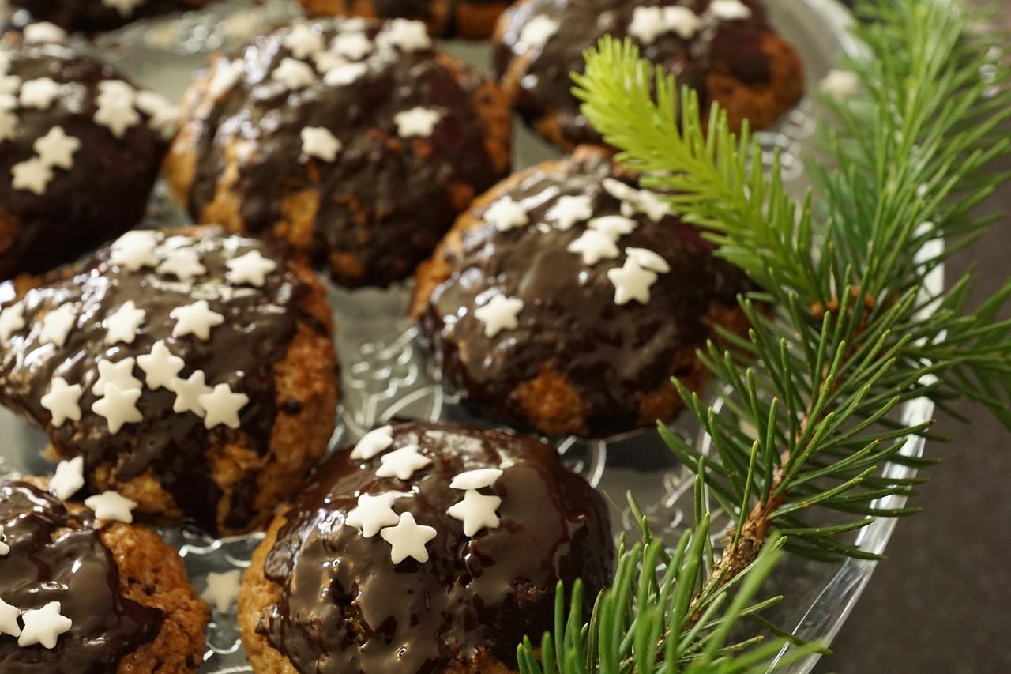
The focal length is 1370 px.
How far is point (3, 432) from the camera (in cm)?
22.7
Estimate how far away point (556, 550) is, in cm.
19.0
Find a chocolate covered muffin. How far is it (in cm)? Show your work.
Location: (342, 144)
Opposite edges: (175, 144), (505, 144)
Apparent span = 505 - 175 = 330 px
Real span ≈ 5.8 cm
Distance = focal length × real span / apparent span = 1370 × 5.8 / 330 = 24.1 cm
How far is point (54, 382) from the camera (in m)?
0.207
